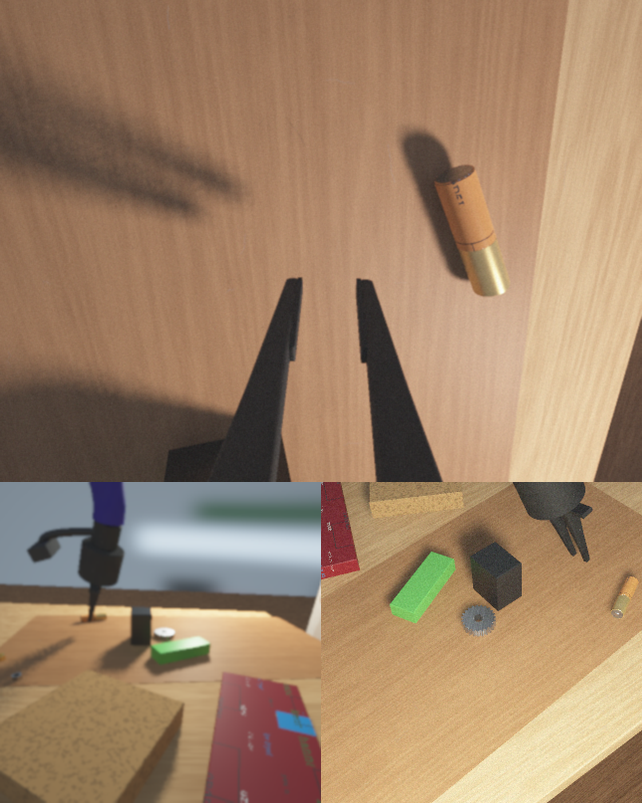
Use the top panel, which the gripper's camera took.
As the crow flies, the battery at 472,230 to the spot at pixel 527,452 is 18.4 centimeters.
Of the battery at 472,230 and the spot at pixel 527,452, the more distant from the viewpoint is the spot at pixel 527,452.
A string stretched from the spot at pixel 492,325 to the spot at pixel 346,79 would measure 15.6 centimeters.
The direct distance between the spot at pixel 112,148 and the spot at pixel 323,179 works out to 8.4 centimeters.
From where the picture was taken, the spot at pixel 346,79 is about 15.8 centimeters away.
